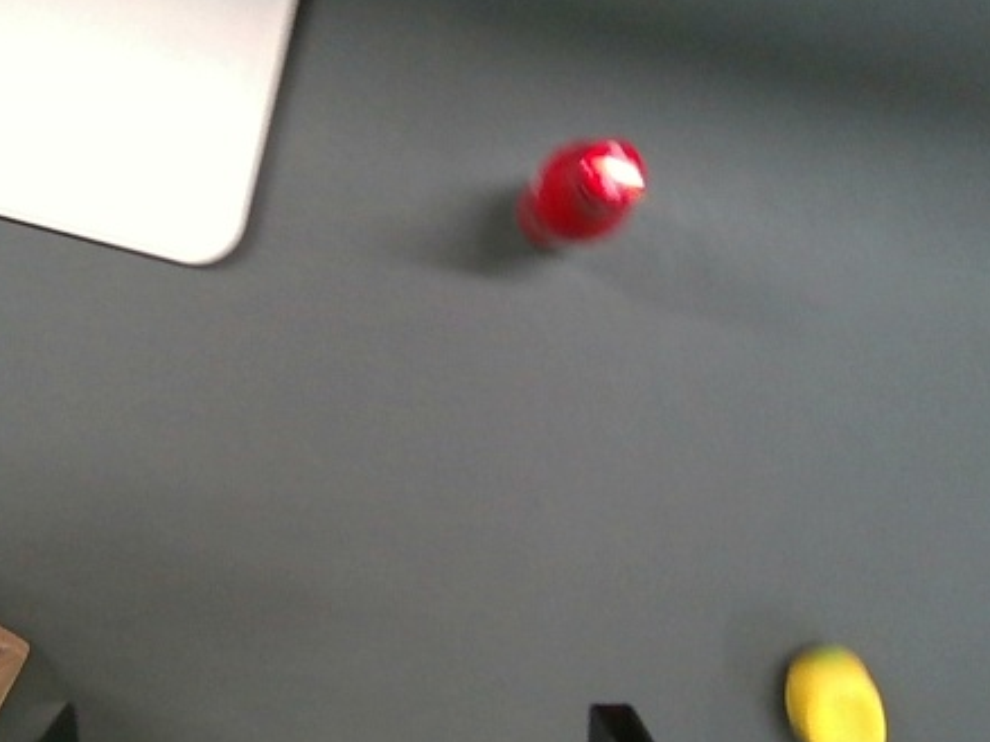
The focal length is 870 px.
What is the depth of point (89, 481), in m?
0.605
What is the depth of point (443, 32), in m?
0.555
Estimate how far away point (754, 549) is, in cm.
59.0
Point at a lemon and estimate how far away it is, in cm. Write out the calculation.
Location: (835, 711)
Endpoints: (789, 730), (881, 699)
Size in the image = sqrt((881 - 789)^2 + (730 - 699)^2) = 97 px
Physical size: about 6.2 cm
Depth = focal length * physical size / size in the image = 870 * 6.2 / 97 = 55.6 cm
